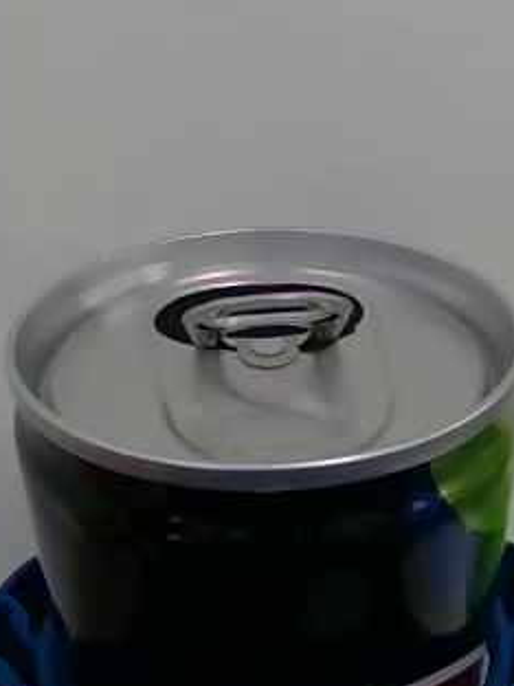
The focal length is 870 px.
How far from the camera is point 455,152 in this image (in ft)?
0.687

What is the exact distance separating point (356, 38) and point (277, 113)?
2.4 centimetres

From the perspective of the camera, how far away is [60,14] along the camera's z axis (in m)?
0.161

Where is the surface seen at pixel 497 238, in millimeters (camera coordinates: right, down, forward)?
(64, -28, 227)

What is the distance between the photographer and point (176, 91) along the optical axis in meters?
0.176

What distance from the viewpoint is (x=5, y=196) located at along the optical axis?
0.173m

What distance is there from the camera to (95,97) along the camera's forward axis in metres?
0.170

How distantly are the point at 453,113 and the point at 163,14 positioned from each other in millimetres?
76

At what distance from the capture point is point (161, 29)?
16.9cm

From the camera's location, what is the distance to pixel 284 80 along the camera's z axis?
7.24 inches

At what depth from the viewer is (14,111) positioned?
0.166 meters

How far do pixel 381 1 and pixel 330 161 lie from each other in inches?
1.47

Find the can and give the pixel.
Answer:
(266, 528)

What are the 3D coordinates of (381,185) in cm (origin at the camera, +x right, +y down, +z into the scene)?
(3.0, -3.8, 20.6)
